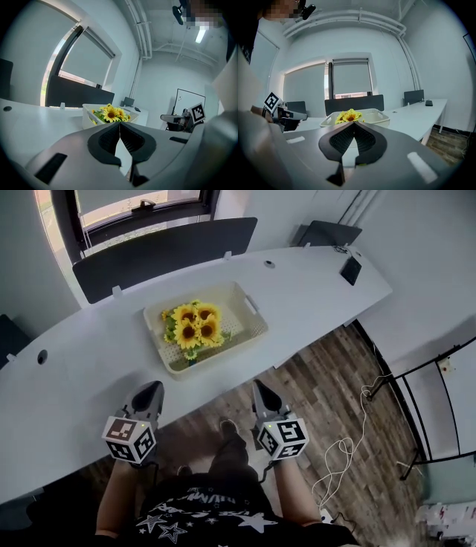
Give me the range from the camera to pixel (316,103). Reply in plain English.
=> In this image, the depth of pixel (316,103) is roughly 0.832 m.
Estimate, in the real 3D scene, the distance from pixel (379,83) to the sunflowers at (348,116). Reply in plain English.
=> Between pixel (379,83) and the sunflowers at (348,116), the distance is 0.716 m.
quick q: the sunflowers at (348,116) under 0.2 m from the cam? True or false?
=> False.
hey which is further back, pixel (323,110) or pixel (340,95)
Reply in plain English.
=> As for pixel (323,110) and pixel (340,95), the farther away is pixel (340,95).
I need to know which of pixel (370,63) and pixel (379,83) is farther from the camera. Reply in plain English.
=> Given pixel (370,63) and pixel (379,83), the farther one from the lens is pixel (370,63).
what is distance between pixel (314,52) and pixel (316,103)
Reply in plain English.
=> Taking depth into account, pixel (314,52) and pixel (316,103) are 0.956 m apart.
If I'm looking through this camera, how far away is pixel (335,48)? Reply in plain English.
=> The range from the camera to pixel (335,48) is 0.803 m.
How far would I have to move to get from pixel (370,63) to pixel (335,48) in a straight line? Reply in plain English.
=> A straight line from pixel (370,63) to pixel (335,48) would be 0.687 m long.
